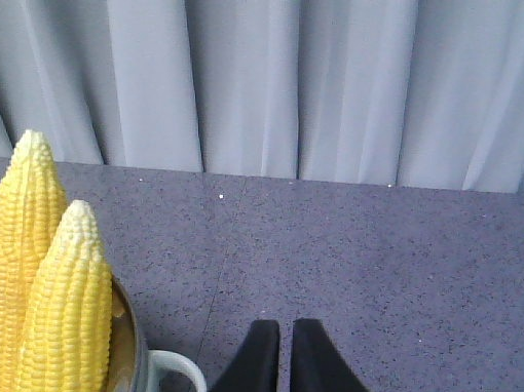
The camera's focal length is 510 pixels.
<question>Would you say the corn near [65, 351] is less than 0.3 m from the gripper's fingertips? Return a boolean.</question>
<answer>true</answer>
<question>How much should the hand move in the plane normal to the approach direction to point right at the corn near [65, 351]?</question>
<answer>left: 0.114 m, down: 0.083 m</answer>
